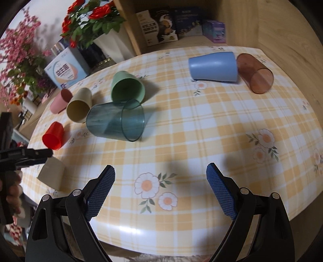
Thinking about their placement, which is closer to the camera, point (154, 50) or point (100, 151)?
point (100, 151)

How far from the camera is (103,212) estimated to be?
15.9 centimetres

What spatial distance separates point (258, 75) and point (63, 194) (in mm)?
479

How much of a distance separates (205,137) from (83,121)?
0.976ft

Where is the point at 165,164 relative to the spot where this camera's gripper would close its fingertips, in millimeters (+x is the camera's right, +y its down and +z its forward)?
(8, 9, 53)

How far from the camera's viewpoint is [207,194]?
14.3cm

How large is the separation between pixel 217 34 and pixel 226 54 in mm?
389

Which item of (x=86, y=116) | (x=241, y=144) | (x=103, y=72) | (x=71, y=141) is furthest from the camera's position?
(x=103, y=72)

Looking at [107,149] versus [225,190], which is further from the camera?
[107,149]

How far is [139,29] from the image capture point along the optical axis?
43.8 centimetres

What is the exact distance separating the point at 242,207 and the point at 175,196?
4.40 inches

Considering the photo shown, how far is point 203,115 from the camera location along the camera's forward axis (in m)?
0.211

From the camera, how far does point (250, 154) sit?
5.95 inches

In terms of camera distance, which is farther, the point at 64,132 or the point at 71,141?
the point at 64,132

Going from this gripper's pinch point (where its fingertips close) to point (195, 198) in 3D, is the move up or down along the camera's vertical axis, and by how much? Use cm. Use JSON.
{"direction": "down", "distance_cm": 4.9}

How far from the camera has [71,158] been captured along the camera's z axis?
0.240 meters

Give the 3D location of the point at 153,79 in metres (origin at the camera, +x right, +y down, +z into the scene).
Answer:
(-0.016, -0.148, 0.314)

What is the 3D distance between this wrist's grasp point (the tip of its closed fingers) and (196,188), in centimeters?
6.6

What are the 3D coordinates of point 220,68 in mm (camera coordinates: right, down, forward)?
(126, -136, 209)

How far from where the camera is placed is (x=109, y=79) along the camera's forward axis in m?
0.394

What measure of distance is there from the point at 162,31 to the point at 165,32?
2.0cm

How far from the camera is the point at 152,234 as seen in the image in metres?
0.129

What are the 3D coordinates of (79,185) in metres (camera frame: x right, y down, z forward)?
(-0.159, 0.104, 0.196)

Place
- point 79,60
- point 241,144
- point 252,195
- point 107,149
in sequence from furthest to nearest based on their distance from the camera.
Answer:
point 79,60, point 107,149, point 241,144, point 252,195

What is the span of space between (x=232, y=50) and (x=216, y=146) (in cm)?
41.6

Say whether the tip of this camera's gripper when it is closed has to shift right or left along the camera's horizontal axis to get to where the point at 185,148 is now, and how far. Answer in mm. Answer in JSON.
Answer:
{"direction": "right", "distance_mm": 38}

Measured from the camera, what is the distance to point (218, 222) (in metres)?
0.117
